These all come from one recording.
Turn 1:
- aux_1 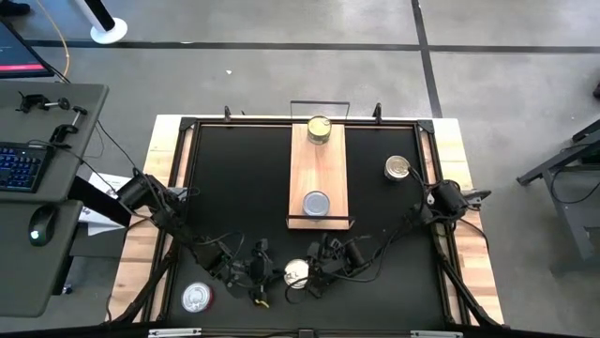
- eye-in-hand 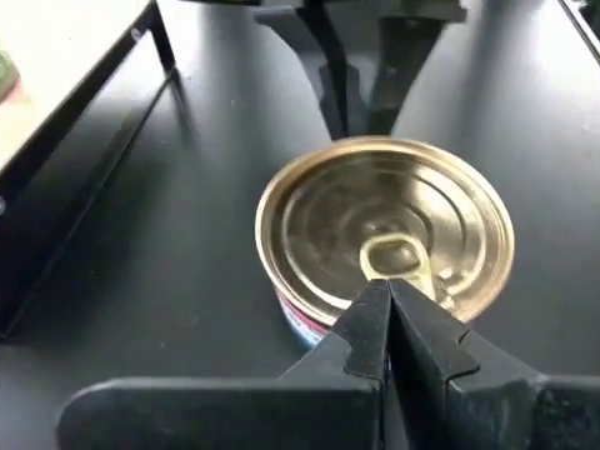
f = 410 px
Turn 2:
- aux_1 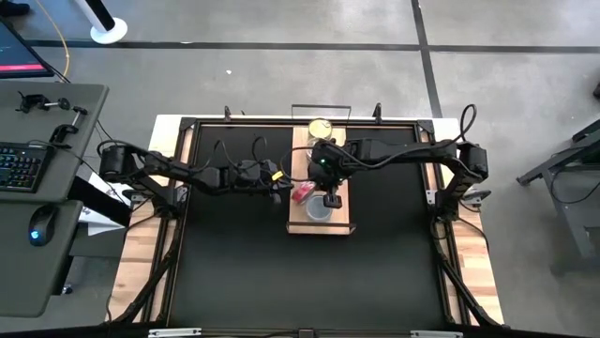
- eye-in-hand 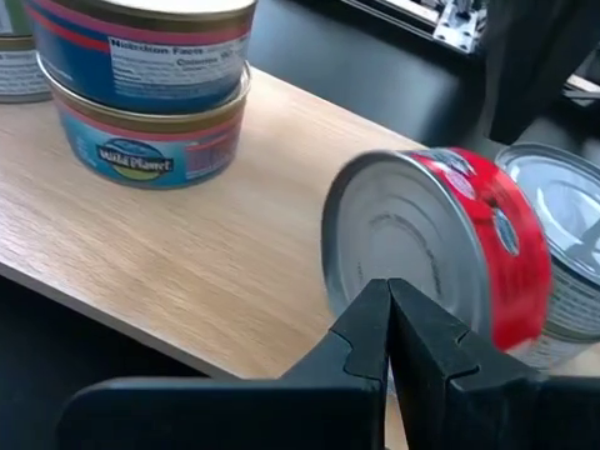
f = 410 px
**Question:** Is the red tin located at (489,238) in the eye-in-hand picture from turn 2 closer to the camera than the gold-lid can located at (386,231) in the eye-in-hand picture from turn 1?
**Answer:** Yes.

